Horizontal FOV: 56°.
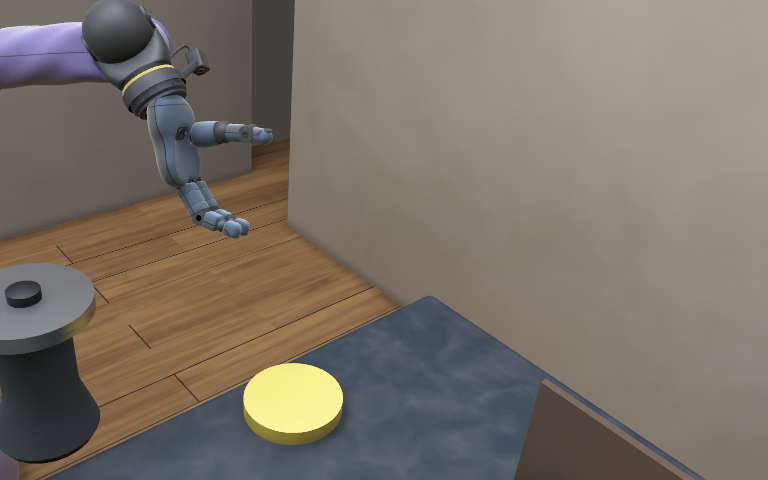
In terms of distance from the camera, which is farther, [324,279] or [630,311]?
[324,279]

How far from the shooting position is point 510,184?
180.4 centimetres

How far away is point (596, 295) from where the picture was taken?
170.7 cm

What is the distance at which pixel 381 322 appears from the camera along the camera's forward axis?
3.146 ft

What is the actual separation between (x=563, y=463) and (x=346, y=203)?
5.631 feet

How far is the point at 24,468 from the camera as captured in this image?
160.3 cm

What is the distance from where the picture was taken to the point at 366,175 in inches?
87.27

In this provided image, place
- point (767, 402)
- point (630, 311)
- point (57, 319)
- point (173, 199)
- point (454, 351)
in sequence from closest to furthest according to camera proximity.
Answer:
point (57, 319) < point (454, 351) < point (767, 402) < point (630, 311) < point (173, 199)

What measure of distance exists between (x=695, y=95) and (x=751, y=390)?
0.62 metres

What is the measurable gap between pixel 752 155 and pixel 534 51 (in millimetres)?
530

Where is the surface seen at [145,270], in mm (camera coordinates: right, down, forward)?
(-768, 98, 2304)

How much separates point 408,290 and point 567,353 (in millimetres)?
577

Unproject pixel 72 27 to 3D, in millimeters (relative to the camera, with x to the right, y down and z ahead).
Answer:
(-431, -294, 991)

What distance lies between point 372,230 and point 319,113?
41.5cm

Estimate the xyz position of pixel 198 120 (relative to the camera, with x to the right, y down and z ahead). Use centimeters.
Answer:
(-69.7, -44.9, 269.0)

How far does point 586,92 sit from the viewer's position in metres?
1.57

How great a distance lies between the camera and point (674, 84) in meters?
1.42

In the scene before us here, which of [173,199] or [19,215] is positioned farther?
[173,199]

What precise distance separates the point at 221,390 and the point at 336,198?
2.537ft

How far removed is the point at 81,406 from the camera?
0.72m

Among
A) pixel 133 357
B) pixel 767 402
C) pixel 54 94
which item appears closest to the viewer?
pixel 767 402

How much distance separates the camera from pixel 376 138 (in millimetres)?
2132

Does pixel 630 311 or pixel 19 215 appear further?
pixel 19 215
